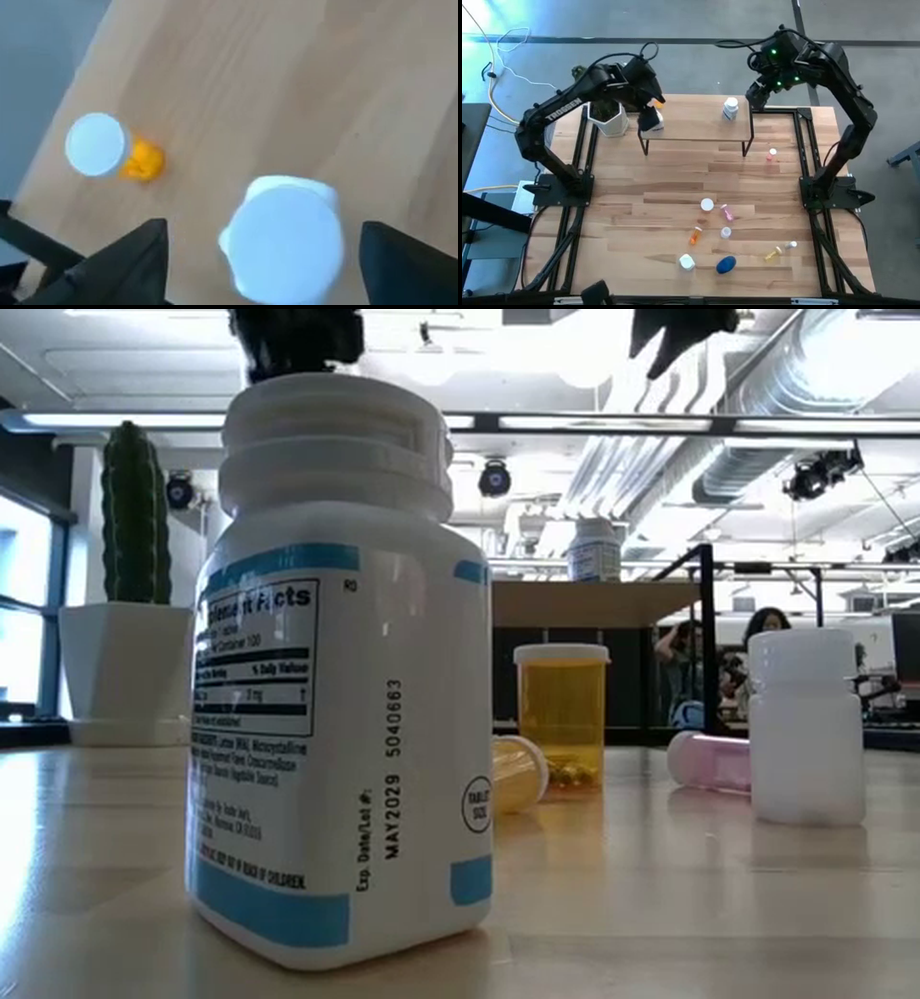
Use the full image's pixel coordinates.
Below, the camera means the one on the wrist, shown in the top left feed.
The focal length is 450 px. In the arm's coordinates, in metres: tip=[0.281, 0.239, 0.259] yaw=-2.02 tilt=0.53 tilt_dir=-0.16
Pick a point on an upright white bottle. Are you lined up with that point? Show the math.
Upright white bottle: at (284, 241)
Where the gripper would land: (283, 241)
Gap right in the picture ≈ 0.000 m
Gap up in the picture ≈ -0.001 m
Picture right, in the arm's axes = (cos(yaw), sin(yaw)) = (cos(-2.02), sin(-2.02)) = (-0.434, -0.901)
Picture up, in the arm's axes = (-sin(yaw), cos(yaw)) = (0.901, -0.434)
Move = gap right * picture right + gap up * picture up = 0.000 * (-0.434, -0.901) + (-0.001) * (0.901, -0.434) = (-0.001, 0.000) m
Target = tip + move = (0.281, 0.239) + (-0.001, 0.000) = (0.280, 0.239) m
Length of the move = sqrt((-0.001)^2 + 0.000^2) = 0.001 m
Lined up (within 0.02 m)? 0.001 < 0.02, so yes
